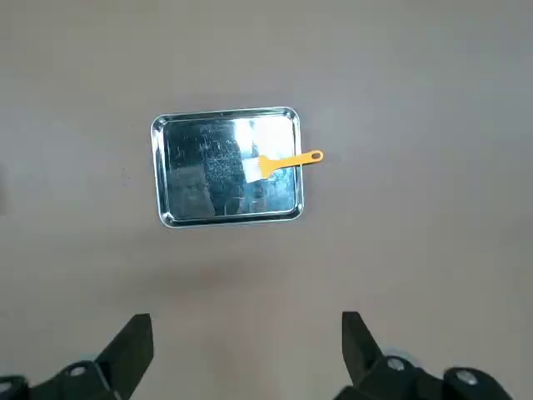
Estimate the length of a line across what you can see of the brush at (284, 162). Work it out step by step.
True span ≈ 14.7 cm
Opposite edges: (244, 171), (322, 154)
Span in the image = sqrt((322 - 244)^2 + (171 - 154)^2) = 80 px
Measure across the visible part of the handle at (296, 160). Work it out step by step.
True span ≈ 8.5 cm
Opposite edges: (276, 164), (322, 155)
Span in the image = sqrt((322 - 276)^2 + (164 - 155)^2) = 47 px
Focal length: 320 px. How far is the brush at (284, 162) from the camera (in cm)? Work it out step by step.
Distance from the camera = focal length * true span / span in the image = 320 * 14.7 / 80 = 58.8 cm
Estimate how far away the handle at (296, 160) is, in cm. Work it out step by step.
Distance from the camera = focal length * true span / span in the image = 320 * 8.5 / 47 = 57.9 cm
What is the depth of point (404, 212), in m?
0.614
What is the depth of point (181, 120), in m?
0.583
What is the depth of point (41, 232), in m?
0.604
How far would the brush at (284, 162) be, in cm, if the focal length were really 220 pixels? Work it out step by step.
Distance from the camera = focal length * true span / span in the image = 220 * 14.7 / 80 = 40.4 cm
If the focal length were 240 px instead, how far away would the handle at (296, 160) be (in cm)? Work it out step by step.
Distance from the camera = focal length * true span / span in the image = 240 * 8.5 / 47 = 43.4 cm
